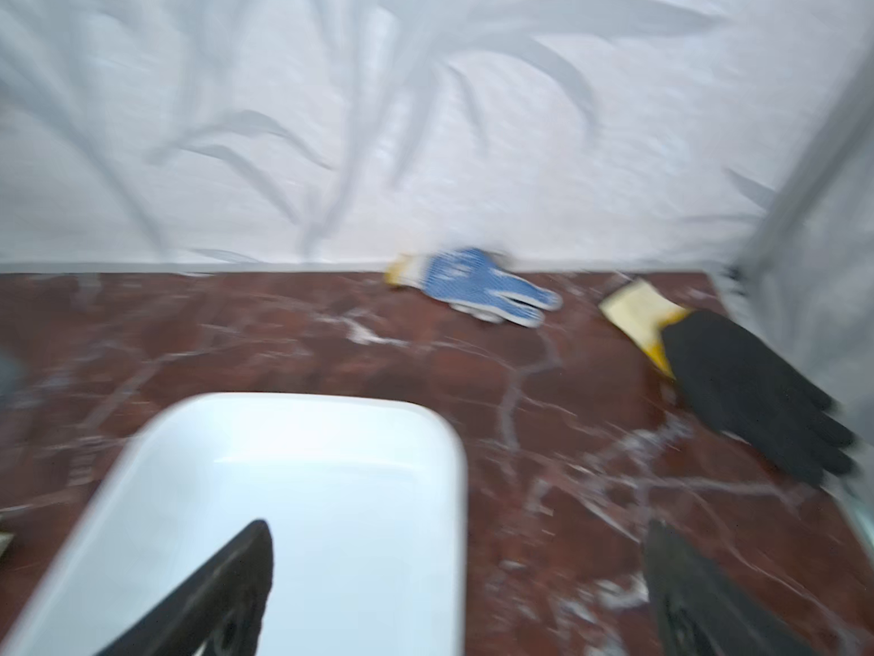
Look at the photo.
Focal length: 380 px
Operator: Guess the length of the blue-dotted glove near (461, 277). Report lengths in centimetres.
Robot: Estimated 19.3 centimetres.
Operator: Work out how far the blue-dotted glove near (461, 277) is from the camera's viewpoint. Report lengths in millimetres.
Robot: It's roughly 473 millimetres from the lens.
